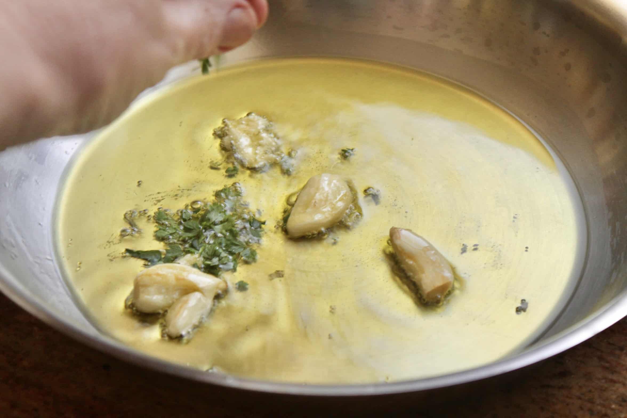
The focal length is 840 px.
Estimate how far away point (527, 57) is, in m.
0.365
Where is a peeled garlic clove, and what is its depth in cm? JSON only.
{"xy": [171, 286], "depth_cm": 26.6}
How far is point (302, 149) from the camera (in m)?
0.327
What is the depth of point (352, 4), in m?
0.383
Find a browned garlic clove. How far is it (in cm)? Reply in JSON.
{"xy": [422, 264], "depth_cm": 27.7}
